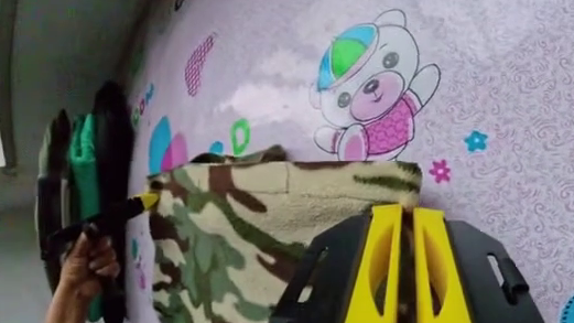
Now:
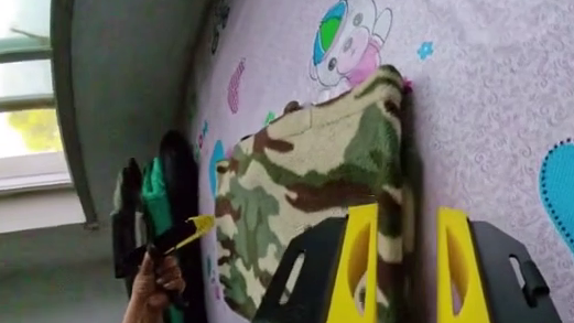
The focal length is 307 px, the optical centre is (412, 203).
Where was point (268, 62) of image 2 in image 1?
[249, 54]
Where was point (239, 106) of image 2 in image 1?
[200, 90]
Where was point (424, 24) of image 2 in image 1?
[481, 109]
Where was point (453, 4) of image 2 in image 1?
[520, 103]
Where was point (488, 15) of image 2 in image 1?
[557, 136]
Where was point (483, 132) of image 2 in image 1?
[519, 255]
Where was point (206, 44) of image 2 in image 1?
out of view
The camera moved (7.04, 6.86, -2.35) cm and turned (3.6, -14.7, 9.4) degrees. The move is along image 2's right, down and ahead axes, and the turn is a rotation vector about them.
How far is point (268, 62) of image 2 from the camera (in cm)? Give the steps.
Match in image 1: (249, 54)
Lens distortion: too large to triangulate
Estimated depth ≈ 36.2 cm
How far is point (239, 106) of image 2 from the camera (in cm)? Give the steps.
Match in image 1: (200, 90)
Lens distortion: too large to triangulate
Estimated depth ≈ 44.2 cm
